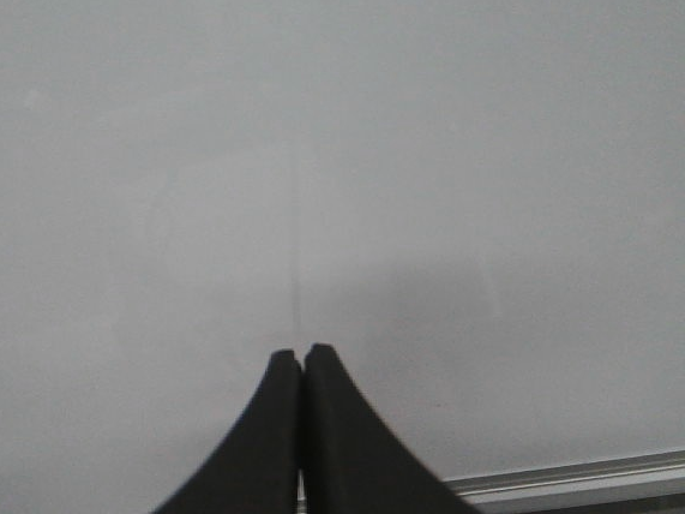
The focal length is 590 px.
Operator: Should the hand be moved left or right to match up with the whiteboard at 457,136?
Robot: Right.
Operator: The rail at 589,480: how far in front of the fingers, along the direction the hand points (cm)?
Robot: 8.0 cm.
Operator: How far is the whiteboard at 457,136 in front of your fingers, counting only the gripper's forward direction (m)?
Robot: 0.095 m.
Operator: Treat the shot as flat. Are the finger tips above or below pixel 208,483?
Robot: Above.
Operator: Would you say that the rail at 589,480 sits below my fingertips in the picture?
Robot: Yes.
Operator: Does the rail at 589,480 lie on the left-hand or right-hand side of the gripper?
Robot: Right.
